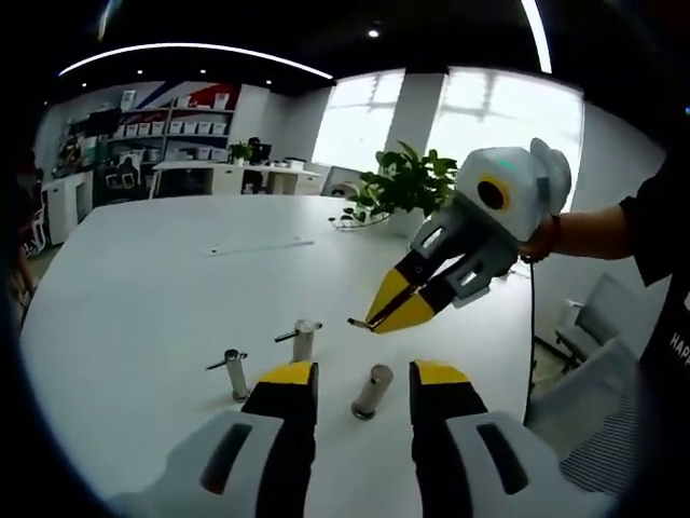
Q1. Tell me how far into the scene the spot at (438,92) sits, measured from the camera. [m] Digits only.
A1. 2.12

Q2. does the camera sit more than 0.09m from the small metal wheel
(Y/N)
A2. no small metal wheel in view

Q3. Could you estimate how far the spot at (340,411) is from the camera? [m] Digits only.
A3. 0.19

Q4. Does the photo show a bare pin? (Y/N)
A4. Y

